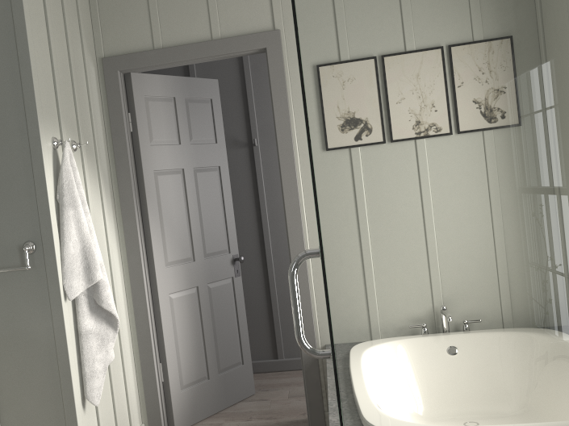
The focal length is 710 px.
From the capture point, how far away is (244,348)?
4.69m

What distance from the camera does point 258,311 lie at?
5.30 meters

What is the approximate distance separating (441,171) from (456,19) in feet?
0.70

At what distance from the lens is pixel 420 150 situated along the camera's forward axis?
3.45 feet

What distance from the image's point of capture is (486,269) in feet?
3.46

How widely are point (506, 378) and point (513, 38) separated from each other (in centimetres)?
48

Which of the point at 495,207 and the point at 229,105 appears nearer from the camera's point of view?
the point at 495,207

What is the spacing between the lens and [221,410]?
4.43 metres

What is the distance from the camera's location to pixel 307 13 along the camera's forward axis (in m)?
1.05

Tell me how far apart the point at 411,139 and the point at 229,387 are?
3.72 m

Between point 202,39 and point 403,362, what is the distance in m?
3.16

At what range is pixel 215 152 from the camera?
4.59 metres

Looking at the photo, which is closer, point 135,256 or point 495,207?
point 495,207

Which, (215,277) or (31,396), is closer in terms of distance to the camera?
(31,396)

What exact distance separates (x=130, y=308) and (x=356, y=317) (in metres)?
3.12

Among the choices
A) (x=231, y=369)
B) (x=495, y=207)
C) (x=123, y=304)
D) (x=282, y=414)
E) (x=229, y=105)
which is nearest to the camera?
(x=495, y=207)

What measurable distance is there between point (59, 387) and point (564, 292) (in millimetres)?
2467

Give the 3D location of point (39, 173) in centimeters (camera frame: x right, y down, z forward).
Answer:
(-105, -17, 296)

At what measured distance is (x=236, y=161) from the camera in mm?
5263

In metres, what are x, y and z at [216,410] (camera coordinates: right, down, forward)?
(-0.42, 1.23, 4.40)

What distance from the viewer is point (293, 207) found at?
12.9 ft

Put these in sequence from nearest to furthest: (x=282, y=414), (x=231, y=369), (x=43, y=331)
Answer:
(x=43, y=331)
(x=282, y=414)
(x=231, y=369)

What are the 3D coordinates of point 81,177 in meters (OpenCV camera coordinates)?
(-1.01, -0.18, 3.45)
